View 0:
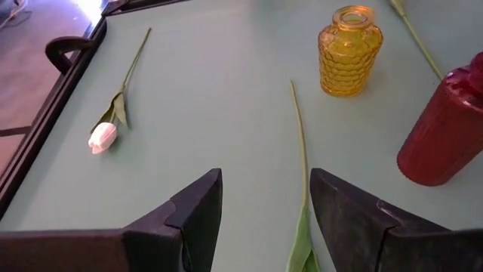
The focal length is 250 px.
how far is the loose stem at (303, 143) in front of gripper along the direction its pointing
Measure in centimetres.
Roughly 18.7 centimetres ahead of the tips.
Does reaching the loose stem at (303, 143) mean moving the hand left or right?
My answer: right.
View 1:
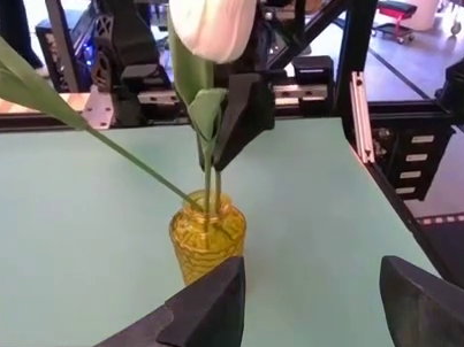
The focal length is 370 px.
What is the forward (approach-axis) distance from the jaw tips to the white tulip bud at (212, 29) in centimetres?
Looks like 6.0 centimetres.
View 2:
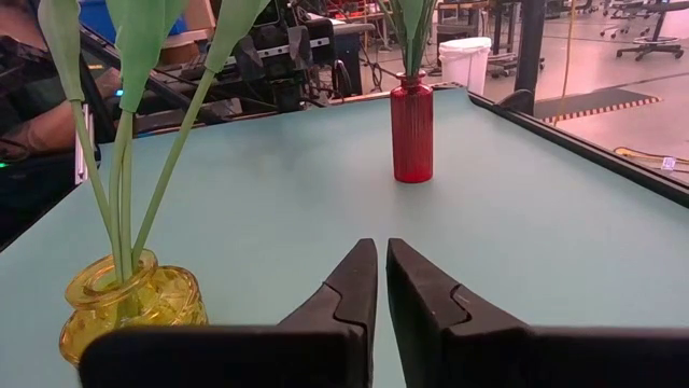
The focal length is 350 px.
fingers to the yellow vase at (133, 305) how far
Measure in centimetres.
roughly 14.8 centimetres
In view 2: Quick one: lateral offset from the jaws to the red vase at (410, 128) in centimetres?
Probably 6.3 centimetres right.
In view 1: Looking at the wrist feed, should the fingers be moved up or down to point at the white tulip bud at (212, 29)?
It's up.
